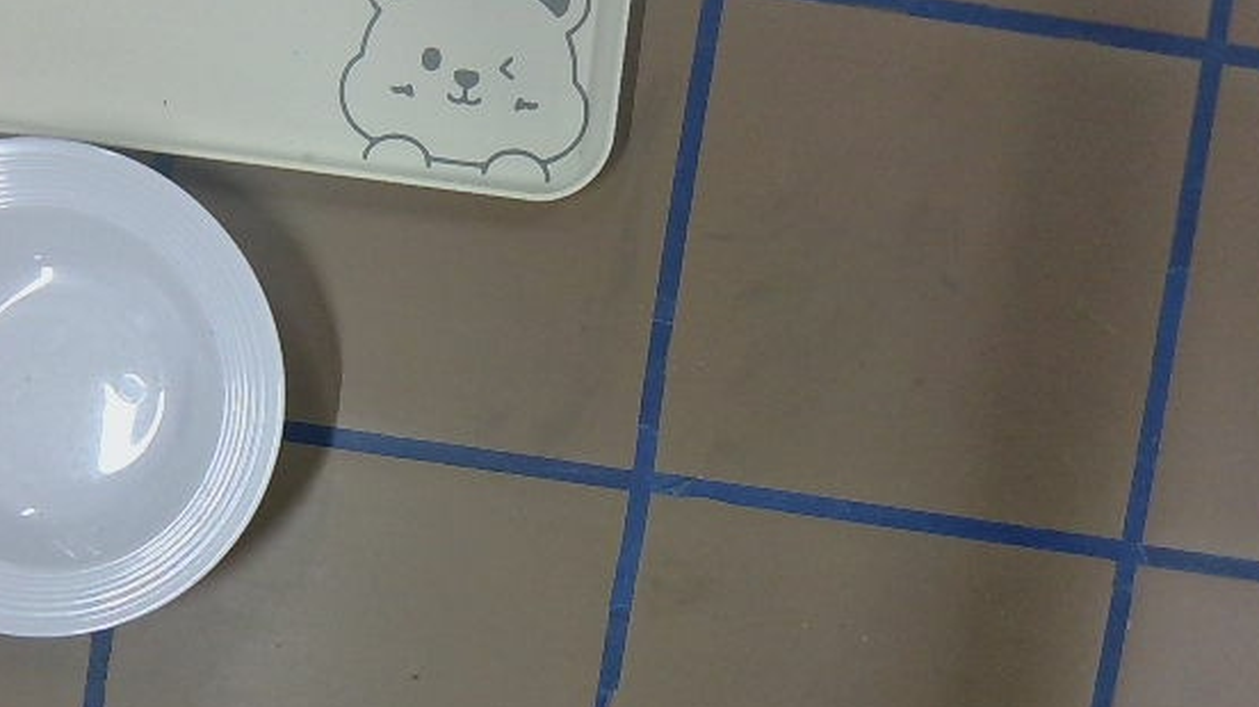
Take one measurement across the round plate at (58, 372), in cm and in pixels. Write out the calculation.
Real span ≈ 22.3 cm
Opposite edges: (58, 142), (58, 635)
Span in pixels = 635 - 142 = 493 px
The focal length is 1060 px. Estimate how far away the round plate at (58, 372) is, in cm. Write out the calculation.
Depth = focal length · real span / span in pixels = 1060 · 22.3 / 493 = 47.9 cm
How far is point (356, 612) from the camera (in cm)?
51.3
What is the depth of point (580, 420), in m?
0.506
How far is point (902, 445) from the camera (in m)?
0.507
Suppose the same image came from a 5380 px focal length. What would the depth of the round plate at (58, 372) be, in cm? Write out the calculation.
Depth = focal length · real span / span in pixels = 5380 · 22.3 / 493 = 243.4 cm
